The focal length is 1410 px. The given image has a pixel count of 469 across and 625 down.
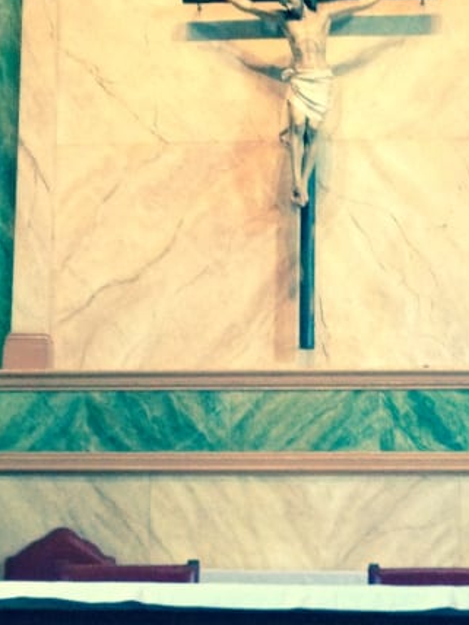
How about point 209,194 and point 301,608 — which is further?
point 209,194

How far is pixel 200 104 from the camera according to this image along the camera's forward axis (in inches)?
264

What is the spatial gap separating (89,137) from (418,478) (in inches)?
87.9

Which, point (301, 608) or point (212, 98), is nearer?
point (301, 608)

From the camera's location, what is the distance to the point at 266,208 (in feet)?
21.6

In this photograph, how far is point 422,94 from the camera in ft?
21.6

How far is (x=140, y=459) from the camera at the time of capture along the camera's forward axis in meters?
6.22

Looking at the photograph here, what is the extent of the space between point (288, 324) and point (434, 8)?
1640mm

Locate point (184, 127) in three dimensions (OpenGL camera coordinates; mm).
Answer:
(-231, 864, -6691)

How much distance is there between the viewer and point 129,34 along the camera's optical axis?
268 inches

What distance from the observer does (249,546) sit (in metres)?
6.10

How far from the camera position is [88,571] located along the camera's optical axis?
442 centimetres

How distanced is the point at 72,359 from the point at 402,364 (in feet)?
4.98

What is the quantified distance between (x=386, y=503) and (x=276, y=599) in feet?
11.4

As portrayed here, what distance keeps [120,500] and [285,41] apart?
7.47ft

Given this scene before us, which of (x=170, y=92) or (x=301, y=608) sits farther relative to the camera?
(x=170, y=92)

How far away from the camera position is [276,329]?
6436mm

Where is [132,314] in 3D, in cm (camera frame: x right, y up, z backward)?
(-47, -1, -654)

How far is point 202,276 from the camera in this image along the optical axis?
6549mm

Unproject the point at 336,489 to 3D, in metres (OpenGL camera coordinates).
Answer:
(0.45, -0.78, -6.11)

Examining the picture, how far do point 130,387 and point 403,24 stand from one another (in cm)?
213
